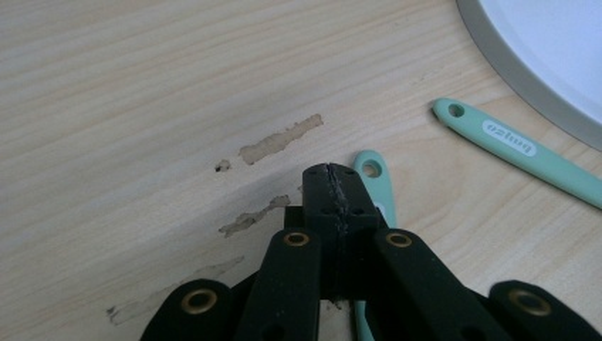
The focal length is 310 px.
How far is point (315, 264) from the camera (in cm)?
6.3
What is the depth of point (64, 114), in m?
0.126
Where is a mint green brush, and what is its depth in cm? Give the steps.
Pixel: (513, 147)
Edges: (512, 163), (528, 136)
Size in the image = √((528 - 512)² + (163 - 136)²) = 31 px
True size ≈ 1.4 cm
Distance from the camera = focal length · true size / size in the image = 310 · 1.4 / 31 = 14.0 cm
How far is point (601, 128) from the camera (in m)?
0.135
